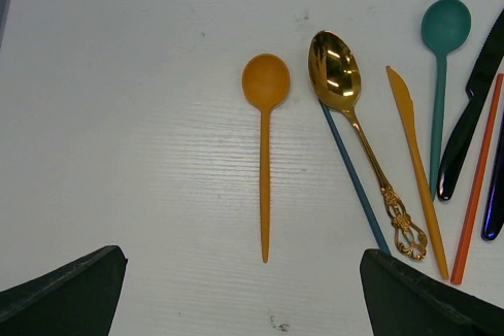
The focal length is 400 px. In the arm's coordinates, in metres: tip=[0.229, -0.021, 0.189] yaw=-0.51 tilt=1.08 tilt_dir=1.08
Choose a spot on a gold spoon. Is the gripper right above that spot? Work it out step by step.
Gold spoon: at (335, 65)
Going straight down, the gripper lands at: (260, 275)
Error right in the image: about 0.062 m
Error up in the image: about 0.169 m
Image right, in the arm's axes = (cos(yaw), sin(yaw)) = (cos(-0.51), sin(-0.51)) = (0.873, -0.488)
Image up, in the arm's axes = (-sin(yaw), cos(yaw)) = (0.488, 0.873)
Move = error right * image right + error up * image up = 0.062 * (0.873, -0.488) + 0.169 * (0.488, 0.873) = (0.137, 0.117) m
Goal = tip + move = (0.229, -0.021) + (0.137, 0.117) = (0.366, 0.096) m
Length of the move = sqrt(0.137^2 + 0.117^2) = 0.180 m
Lined up (within 0.02 m)? 0.180 >= 0.02, so no
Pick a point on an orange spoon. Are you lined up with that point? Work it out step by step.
Orange spoon: at (264, 80)
Going straight down, the gripper lands at: (260, 275)
Error right in the image: about 0.004 m
Error up in the image: about 0.164 m
Image right, in the arm's axes = (cos(yaw), sin(yaw)) = (cos(-0.51), sin(-0.51)) = (0.873, -0.488)
Image up, in the arm's axes = (-sin(yaw), cos(yaw)) = (0.488, 0.873)
Move = error right * image right + error up * image up = 0.004 * (0.873, -0.488) + 0.164 * (0.488, 0.873) = (0.084, 0.141) m
Goal = tip + move = (0.229, -0.021) + (0.084, 0.141) = (0.313, 0.120) m
Length of the move = sqrt(0.084^2 + 0.141^2) = 0.164 m
Lined up (within 0.02 m)? 0.164 >= 0.02, so no
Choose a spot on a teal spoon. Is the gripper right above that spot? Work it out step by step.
Teal spoon: at (445, 27)
Going straight down, the gripper lands at: (260, 275)
Error right in the image: about 0.160 m
Error up in the image: about 0.210 m
Image right, in the arm's axes = (cos(yaw), sin(yaw)) = (cos(-0.51), sin(-0.51)) = (0.873, -0.488)
Image up, in the arm's axes = (-sin(yaw), cos(yaw)) = (0.488, 0.873)
Move = error right * image right + error up * image up = 0.160 * (0.873, -0.488) + 0.210 * (0.488, 0.873) = (0.242, 0.105) m
Goal = tip + move = (0.229, -0.021) + (0.242, 0.105) = (0.471, 0.084) m
Length of the move = sqrt(0.242^2 + 0.105^2) = 0.264 m
Lined up (within 0.02 m)? 0.264 >= 0.02, so no
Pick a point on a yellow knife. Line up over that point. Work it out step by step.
Yellow knife: at (416, 152)
Going straight down, the gripper lands at: (260, 275)
Error right in the image: about 0.131 m
Error up in the image: about 0.102 m
Image right, in the arm's axes = (cos(yaw), sin(yaw)) = (cos(-0.51), sin(-0.51)) = (0.873, -0.488)
Image up, in the arm's axes = (-sin(yaw), cos(yaw)) = (0.488, 0.873)
Move = error right * image right + error up * image up = 0.131 * (0.873, -0.488) + 0.102 * (0.488, 0.873) = (0.164, 0.025) m
Goal = tip + move = (0.229, -0.021) + (0.164, 0.025) = (0.393, 0.004) m
Length of the move = sqrt(0.164^2 + 0.025^2) = 0.166 m
Already lined up (within 0.02 m)? 0.166 >= 0.02, so no
